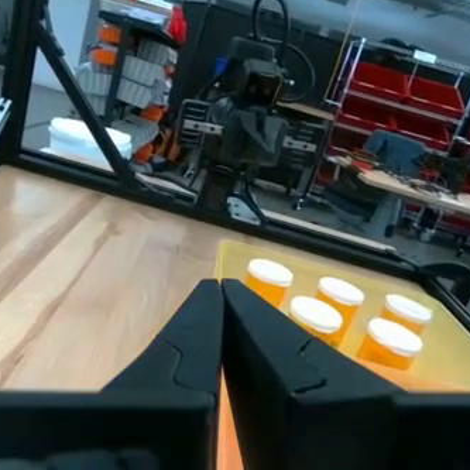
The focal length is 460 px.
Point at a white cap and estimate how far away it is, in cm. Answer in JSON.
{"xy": [314, 312], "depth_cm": 39.4}
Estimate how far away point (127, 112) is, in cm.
302.8
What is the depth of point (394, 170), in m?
3.23
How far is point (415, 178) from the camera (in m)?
2.79
